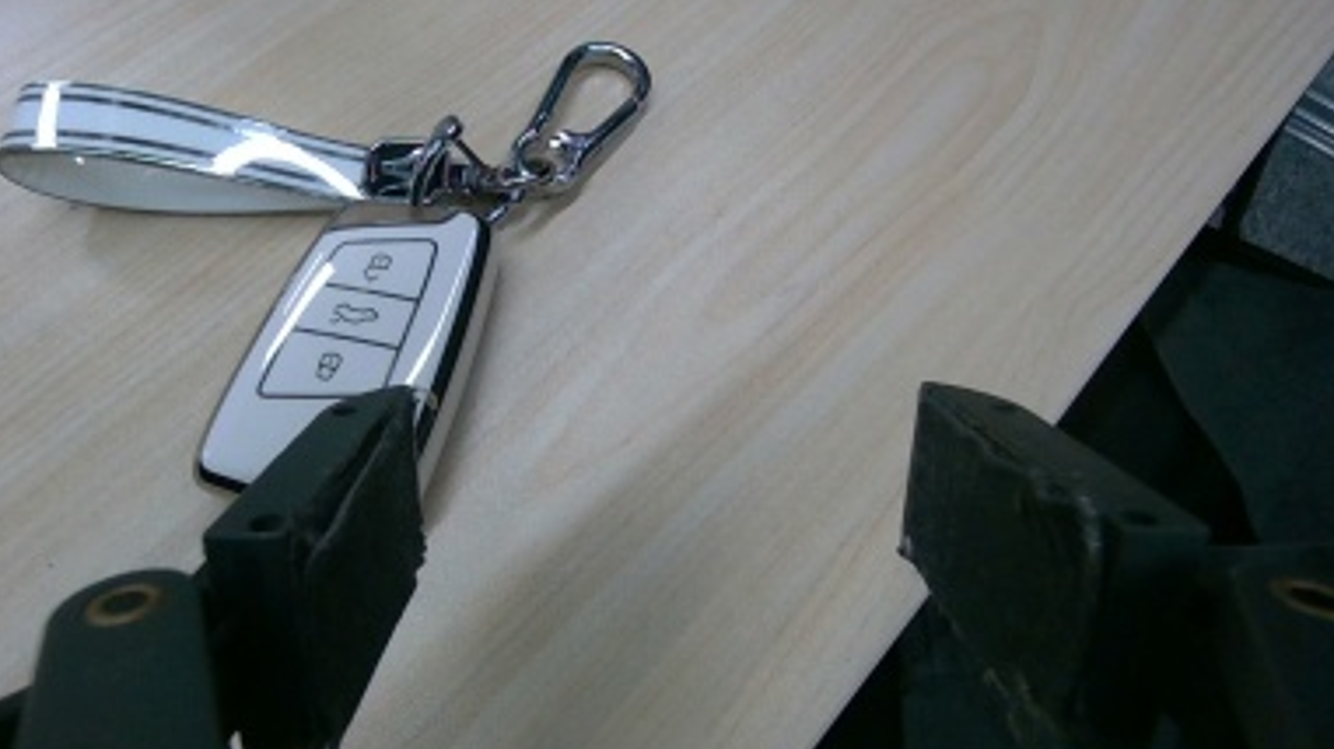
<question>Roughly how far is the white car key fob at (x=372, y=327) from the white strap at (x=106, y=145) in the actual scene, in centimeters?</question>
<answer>Just about 6.6 centimeters.</answer>
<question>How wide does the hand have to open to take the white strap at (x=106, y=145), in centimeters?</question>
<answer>I'd put it at 2.1 centimeters.</answer>
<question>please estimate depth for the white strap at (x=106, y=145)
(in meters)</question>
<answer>That's 0.146 meters.</answer>
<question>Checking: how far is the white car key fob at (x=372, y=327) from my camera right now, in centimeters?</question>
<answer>The white car key fob at (x=372, y=327) sits about 13.6 centimeters away.</answer>
